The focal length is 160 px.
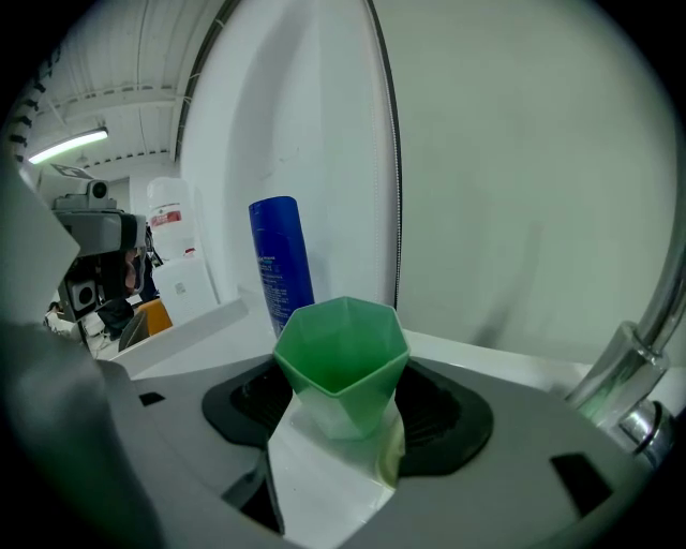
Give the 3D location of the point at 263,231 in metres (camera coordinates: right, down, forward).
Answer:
(-0.060, -0.032, 0.114)

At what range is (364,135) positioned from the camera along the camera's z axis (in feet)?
0.657

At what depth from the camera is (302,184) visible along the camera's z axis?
0.562 feet

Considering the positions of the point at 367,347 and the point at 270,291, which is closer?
the point at 367,347

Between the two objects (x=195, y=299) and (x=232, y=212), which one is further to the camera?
(x=195, y=299)

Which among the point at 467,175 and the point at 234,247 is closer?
the point at 467,175

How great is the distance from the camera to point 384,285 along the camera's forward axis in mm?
322

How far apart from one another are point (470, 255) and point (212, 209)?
72.8 centimetres

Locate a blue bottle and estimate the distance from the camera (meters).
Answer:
(281, 263), 0.117 meters

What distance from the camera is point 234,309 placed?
29.2 cm

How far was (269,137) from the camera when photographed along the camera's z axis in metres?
0.187

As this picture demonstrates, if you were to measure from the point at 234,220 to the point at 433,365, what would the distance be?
1.417ft

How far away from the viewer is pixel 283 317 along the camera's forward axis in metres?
0.132

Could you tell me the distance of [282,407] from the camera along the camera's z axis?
71mm

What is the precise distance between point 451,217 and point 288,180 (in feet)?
0.766

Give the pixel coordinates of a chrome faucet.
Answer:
(631, 374)

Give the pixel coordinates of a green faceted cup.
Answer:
(343,359)

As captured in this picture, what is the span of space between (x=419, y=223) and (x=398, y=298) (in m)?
0.142

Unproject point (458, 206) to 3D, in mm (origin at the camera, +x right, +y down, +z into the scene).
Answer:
(168, -98, 196)

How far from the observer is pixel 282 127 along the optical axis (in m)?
0.166
